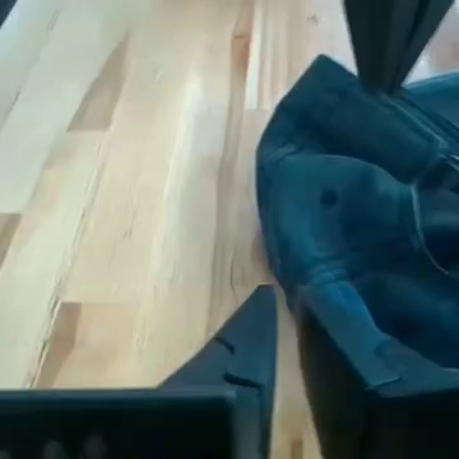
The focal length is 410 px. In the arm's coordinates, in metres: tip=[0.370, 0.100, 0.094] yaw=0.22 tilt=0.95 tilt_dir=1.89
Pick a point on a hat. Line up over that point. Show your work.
Hat: pixel (436, 230)
Going straight down, the gripper lands at: (303, 389)
Offset right in the picture ≈ 0.069 m
Offset up in the picture ≈ 0.067 m
Picture right, in the arm's axes = (cos(yaw), sin(yaw)) = (cos(0.22), sin(0.22)) = (0.976, 0.218)
Picture up, in the arm's axes = (-sin(yaw), cos(yaw)) = (-0.218, 0.976)
Move = offset right × picture right + offset up × picture up = 0.069 × (0.976, 0.218) + 0.067 × (-0.218, 0.976) = (0.053, 0.080) m
Goal = tip + move = (0.370, 0.100) + (0.053, 0.080) = (0.423, 0.180) m
Length of the move = √(0.053² + 0.080²) = 0.096 m
Lined up already (within 0.02 m)? 0.096 ≥ 0.02, so no
